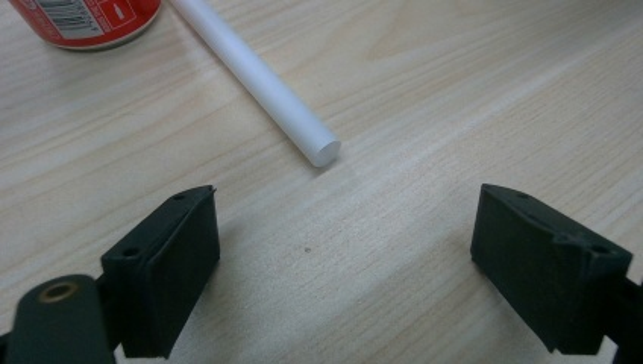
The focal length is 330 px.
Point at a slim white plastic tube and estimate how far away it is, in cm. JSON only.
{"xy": [316, 140], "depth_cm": 10.9}
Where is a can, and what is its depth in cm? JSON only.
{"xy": [79, 25], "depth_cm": 13.1}
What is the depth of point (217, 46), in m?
0.14
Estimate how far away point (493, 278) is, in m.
0.09
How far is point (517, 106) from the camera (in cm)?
13.2
